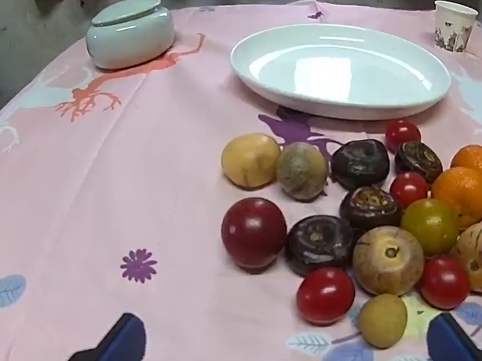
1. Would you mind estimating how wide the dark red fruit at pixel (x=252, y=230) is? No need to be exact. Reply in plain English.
The dark red fruit at pixel (x=252, y=230) has a width of 4 centimeters.
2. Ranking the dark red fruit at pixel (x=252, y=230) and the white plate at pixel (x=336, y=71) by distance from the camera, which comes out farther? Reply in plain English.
Depth comparison of the dark red fruit at pixel (x=252, y=230) and the white plate at pixel (x=336, y=71): the farther is the white plate.
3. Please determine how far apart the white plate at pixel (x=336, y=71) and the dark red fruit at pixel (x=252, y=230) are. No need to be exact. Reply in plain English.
The estimated distance from the dark red fruit at pixel (x=252, y=230) to the white plate at pixel (x=336, y=71) is 28 centimeters.
